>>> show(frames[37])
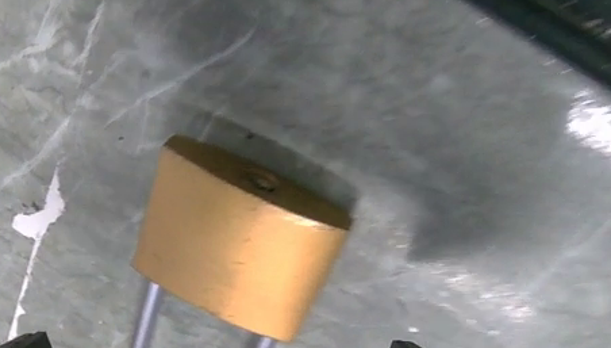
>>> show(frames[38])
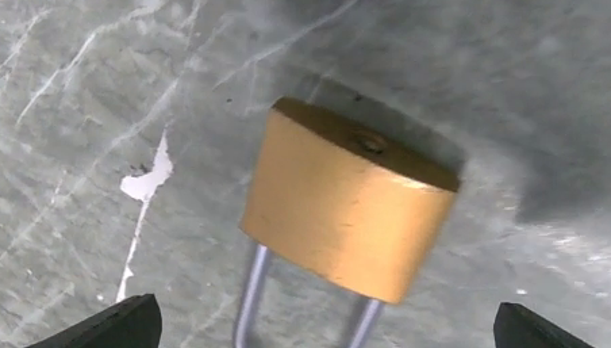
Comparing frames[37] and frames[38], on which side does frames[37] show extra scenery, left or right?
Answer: right
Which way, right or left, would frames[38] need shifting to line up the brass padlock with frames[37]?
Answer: left
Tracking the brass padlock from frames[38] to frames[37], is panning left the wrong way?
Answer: no
